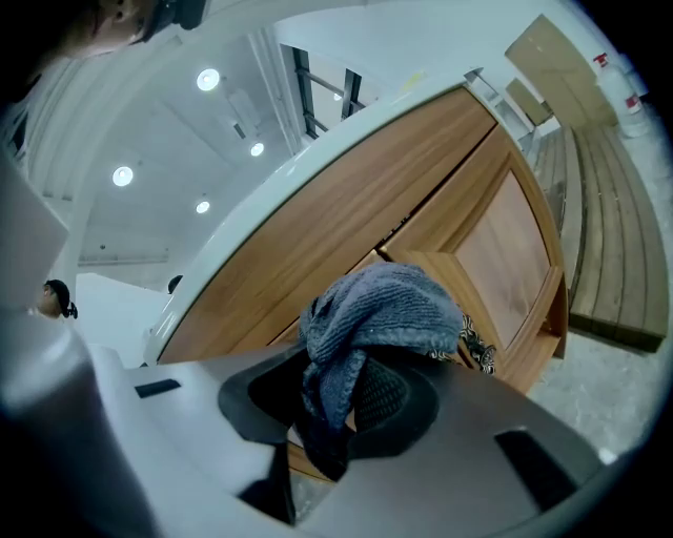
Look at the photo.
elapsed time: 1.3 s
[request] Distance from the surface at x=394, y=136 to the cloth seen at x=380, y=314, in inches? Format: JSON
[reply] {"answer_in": 5.8}
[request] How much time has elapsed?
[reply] 1.3 s
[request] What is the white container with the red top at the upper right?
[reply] bottle
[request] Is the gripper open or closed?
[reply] closed around something
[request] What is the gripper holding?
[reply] a grey-blue cloth
